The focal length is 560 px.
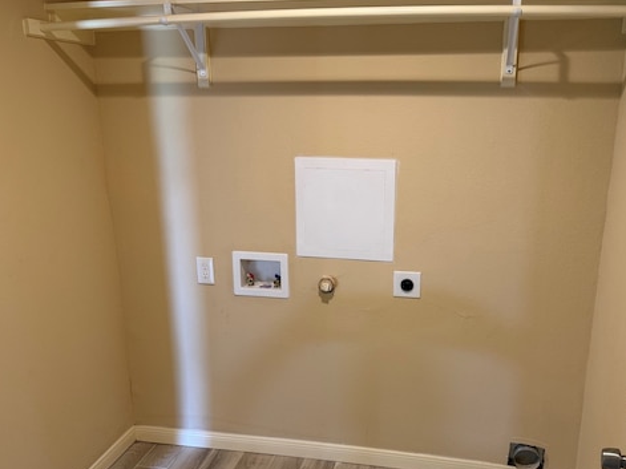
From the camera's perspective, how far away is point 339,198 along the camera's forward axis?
7.55 ft

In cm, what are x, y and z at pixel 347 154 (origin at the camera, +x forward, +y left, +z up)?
(226, -14, 32)

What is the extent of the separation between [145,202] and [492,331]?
1596mm

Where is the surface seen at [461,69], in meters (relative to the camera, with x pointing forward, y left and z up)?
(2.09, -0.55, 0.61)

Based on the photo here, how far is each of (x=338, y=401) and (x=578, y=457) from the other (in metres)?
1.05

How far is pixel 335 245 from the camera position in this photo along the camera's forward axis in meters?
2.36

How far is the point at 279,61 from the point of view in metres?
2.26

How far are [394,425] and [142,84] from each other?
1832 mm

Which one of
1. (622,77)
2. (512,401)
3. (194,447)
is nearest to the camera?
(622,77)

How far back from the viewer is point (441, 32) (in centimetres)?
208

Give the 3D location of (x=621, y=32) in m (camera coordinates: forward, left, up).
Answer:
(1.92, -1.07, 0.70)

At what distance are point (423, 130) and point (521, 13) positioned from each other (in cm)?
55

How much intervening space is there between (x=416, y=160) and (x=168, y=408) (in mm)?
1694

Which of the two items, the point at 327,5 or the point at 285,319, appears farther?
the point at 285,319

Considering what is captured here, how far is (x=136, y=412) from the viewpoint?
2.80m

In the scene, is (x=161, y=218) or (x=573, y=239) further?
(x=161, y=218)

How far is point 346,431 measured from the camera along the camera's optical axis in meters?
2.55

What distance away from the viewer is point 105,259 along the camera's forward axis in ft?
8.37

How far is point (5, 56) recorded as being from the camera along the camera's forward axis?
2.00 metres

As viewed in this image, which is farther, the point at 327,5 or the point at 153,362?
the point at 153,362

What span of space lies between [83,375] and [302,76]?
5.07ft

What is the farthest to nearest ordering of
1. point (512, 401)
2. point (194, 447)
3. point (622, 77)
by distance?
point (194, 447), point (512, 401), point (622, 77)

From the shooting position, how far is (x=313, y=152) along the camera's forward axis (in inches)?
90.4
